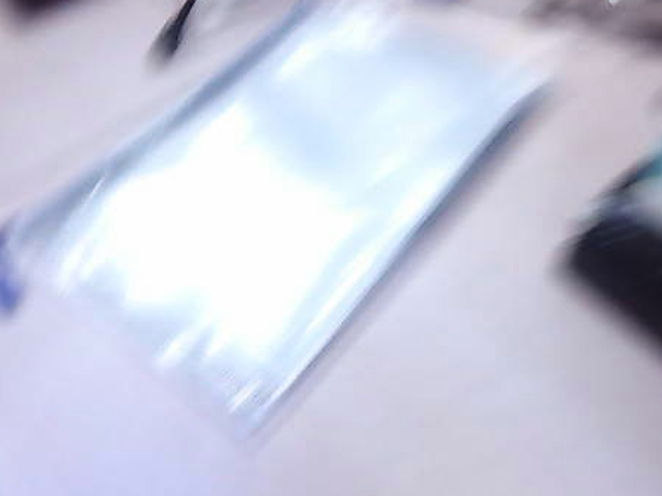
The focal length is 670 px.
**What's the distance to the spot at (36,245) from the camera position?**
It's about 47.0 centimetres away.

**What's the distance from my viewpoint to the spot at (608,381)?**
Somewhere near 34.1 centimetres.

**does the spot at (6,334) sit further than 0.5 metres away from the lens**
no

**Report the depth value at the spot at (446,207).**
Depth: 43.0 centimetres.

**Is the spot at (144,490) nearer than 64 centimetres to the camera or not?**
yes

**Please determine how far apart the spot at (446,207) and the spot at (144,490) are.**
That's roughly 24.0 centimetres.

